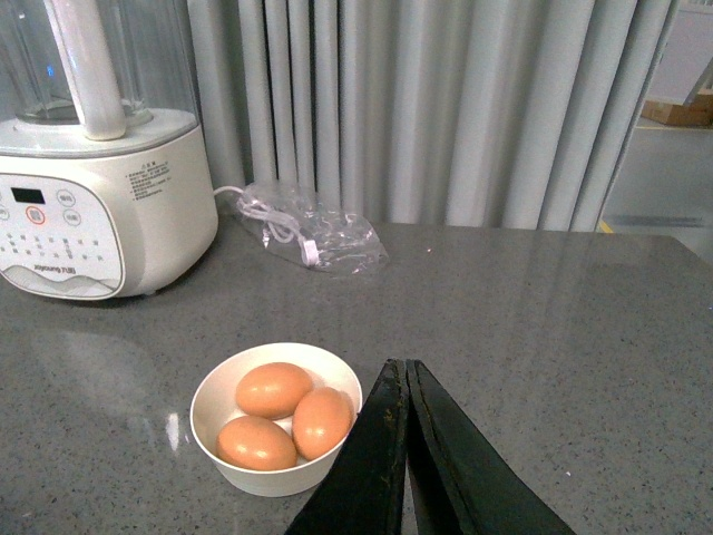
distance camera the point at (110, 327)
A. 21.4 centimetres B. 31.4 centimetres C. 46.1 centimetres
C
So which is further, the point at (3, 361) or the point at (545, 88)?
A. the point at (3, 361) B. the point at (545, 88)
B
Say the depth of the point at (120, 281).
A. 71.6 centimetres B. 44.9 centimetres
B
